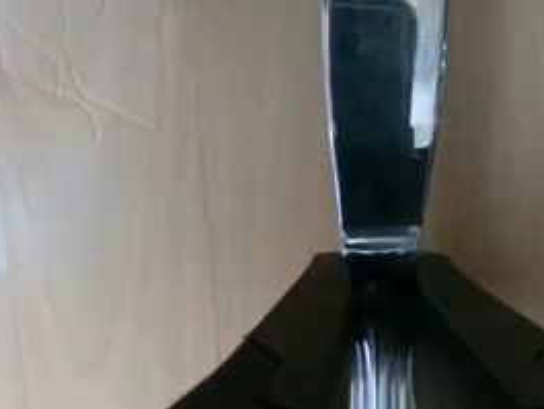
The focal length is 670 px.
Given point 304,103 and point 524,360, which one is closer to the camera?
point 524,360

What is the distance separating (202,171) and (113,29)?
3.2 centimetres

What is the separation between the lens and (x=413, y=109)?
0.088 metres

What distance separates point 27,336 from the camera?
146 millimetres

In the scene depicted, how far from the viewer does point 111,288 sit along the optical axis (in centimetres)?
13.6

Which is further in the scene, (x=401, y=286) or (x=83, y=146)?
(x=83, y=146)

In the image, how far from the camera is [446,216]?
109mm

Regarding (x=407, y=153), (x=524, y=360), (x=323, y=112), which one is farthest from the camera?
(x=323, y=112)

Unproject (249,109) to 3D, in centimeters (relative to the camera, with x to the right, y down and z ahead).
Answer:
(-0.4, -1.7, 11.9)

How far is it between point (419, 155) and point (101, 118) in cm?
6.8

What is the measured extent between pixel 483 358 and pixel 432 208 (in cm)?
4.4

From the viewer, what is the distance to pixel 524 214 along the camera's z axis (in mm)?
104

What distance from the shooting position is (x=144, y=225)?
13.1cm

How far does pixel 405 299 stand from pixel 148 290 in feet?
0.187

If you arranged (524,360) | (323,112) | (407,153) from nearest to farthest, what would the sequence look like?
(524,360)
(407,153)
(323,112)

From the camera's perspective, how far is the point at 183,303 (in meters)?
0.130

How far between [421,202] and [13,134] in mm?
88

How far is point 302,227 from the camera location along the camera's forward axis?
0.119 m

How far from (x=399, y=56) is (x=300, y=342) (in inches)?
1.55

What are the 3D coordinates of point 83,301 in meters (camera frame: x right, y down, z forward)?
(-0.038, 0.019, 0.139)

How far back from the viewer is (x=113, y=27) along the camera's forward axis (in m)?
0.126

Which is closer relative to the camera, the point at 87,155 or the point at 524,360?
the point at 524,360

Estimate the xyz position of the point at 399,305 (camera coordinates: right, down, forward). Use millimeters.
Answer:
(19, 14, 96)
